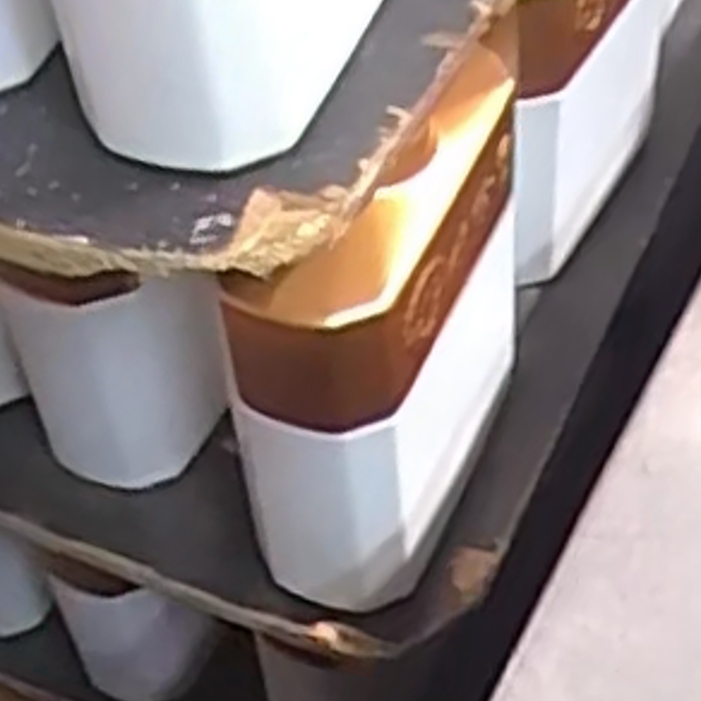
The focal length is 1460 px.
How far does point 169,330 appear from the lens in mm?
415

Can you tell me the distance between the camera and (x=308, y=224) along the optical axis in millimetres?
308

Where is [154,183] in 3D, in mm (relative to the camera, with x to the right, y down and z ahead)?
(-42, -36, 318)

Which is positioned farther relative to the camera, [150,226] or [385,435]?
[385,435]

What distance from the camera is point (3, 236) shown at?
0.313 metres

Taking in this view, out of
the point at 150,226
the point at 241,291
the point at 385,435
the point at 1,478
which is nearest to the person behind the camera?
the point at 150,226

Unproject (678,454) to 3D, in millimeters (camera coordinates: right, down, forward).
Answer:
(74, 24, 332)

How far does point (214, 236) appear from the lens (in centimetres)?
30.3

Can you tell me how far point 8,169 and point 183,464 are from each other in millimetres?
166

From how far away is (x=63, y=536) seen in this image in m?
0.519

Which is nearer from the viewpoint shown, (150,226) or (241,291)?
(150,226)

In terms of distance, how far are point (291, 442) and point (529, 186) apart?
0.139 metres

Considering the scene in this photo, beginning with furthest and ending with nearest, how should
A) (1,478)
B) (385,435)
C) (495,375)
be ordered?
(1,478)
(495,375)
(385,435)

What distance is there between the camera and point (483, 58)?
1.296ft

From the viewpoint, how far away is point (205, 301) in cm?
39.5

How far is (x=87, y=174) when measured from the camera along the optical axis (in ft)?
1.056

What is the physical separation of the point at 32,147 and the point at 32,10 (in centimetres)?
3.3

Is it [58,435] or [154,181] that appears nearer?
[154,181]

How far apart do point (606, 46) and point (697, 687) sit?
0.234 m

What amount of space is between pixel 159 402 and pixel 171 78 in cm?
16.7

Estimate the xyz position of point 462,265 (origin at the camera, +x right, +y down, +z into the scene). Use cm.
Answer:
(3.0, -2.3, 38.8)

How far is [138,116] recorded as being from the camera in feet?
1.025

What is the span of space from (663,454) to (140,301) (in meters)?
0.156
